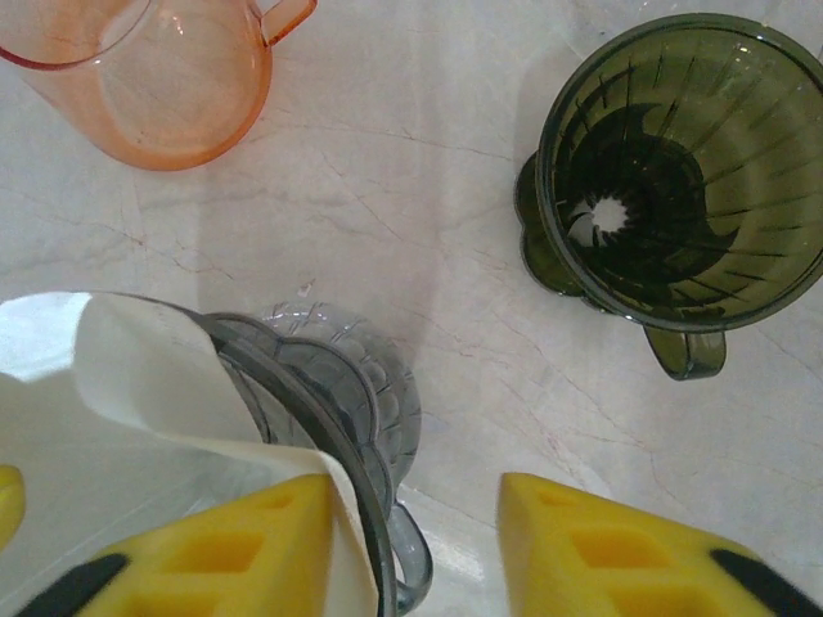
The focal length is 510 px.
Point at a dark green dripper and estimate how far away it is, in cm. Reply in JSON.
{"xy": [682, 169], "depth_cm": 21.6}
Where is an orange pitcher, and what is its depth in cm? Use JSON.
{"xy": [169, 79], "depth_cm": 25.4}
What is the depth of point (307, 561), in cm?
7.4
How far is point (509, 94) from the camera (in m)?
0.249
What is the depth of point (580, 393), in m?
0.251
